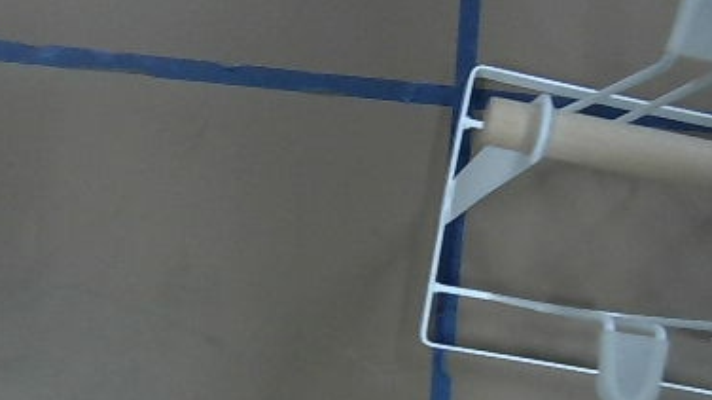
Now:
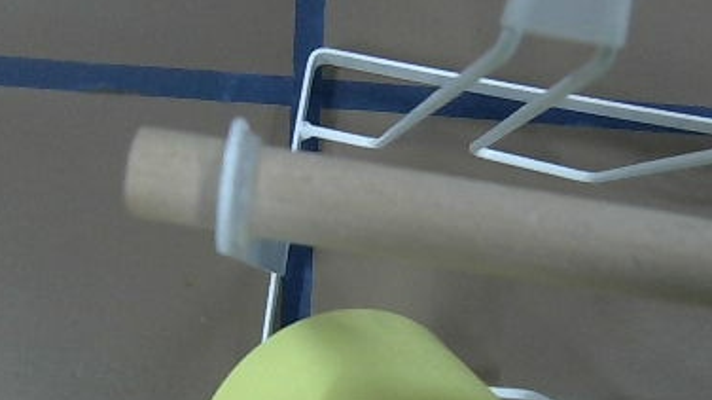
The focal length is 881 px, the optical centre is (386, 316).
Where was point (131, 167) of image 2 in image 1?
[492, 116]
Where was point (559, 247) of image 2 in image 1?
[707, 165]
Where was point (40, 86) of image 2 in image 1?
[276, 86]
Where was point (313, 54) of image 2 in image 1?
[474, 69]
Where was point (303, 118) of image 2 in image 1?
[466, 114]
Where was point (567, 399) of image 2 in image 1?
[644, 322]
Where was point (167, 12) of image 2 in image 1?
[367, 37]
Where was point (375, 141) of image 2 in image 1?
hidden
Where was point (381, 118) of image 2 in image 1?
hidden
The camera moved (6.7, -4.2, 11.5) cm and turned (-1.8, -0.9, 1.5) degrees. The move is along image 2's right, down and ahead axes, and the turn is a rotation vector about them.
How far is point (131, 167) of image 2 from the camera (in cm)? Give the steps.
Match in image 1: (492, 116)
Lens distortion: small
Without the rotation = (492, 116) rotated by (1.8, 0.9, -1.5) degrees = (501, 83)
Disparity in x = 501 - 131 = 370 px
Pixels from centre = 501 - 386 = 115 px
Depth = (focal length × move right - pixels from centre × move ahead) / disparity = (881 × 6.7 - 115 × 11.5) / 370 = (5902.7 - 1322.5) / 370 = 4580.2 / 370 = 12.4 cm
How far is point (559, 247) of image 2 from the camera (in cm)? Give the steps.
Match in image 1: (707, 165)
Lens distortion: small
Without the rotation = (707, 165) rotated by (1.8, 0.9, -1.5) degrees = (720, 127)
Disparity in x = 720 - 559 = 161 px
Pixels from centre = 720 - 386 = 334 px
Depth = (focal length × move right - pixels from centre × move ahead) / disparity = (881 × 6.7 - 334 × 11.5) / 161 = (5902.7 - 3841) / 161 = 2061.7 / 161 = 12.8 cm
